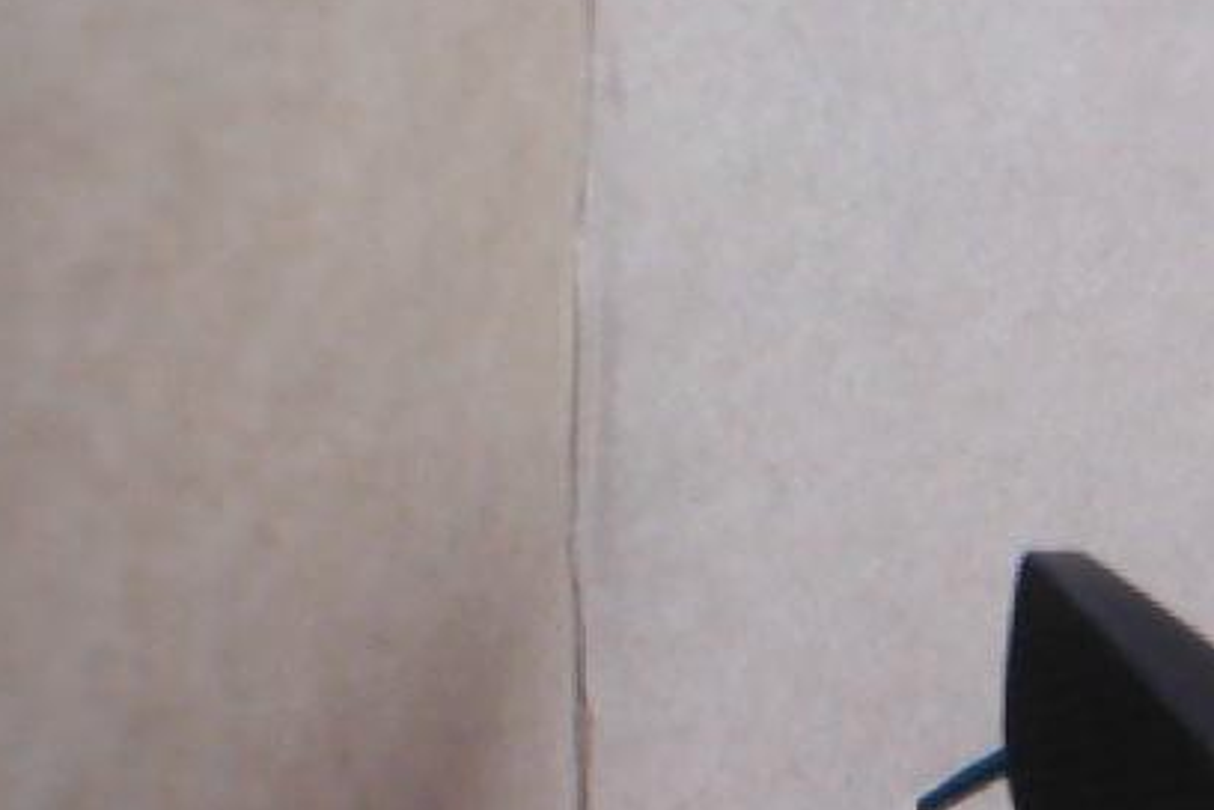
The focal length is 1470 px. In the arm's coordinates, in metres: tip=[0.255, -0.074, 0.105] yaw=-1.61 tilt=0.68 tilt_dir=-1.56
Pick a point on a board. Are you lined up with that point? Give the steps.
Board: at (251, 245)
Spot straight below the gripper: (425, 550)
Error right in the picture ≈ -0.013 m
Error up in the picture ≈ 0.033 m
Picture right, in the arm's axes = (cos(yaw), sin(yaw)) = (cos(-1.61), sin(-1.61)) = (-0.039, -0.999)
Picture up, in the arm's axes = (-sin(yaw), cos(yaw)) = (0.999, -0.039)
Move = error right × picture right + error up × picture up = -0.013 × (-0.039, -0.999) + 0.033 × (0.999, -0.039) = (0.033, 0.012) m
New position = tip + move = (0.255, -0.074) + (0.033, 0.012) = (0.288, -0.062) m
Distance to move = √(0.033² + 0.012²) = 0.035 m
Lined up (within 0.02 m)? 0.035 ≥ 0.02, so no
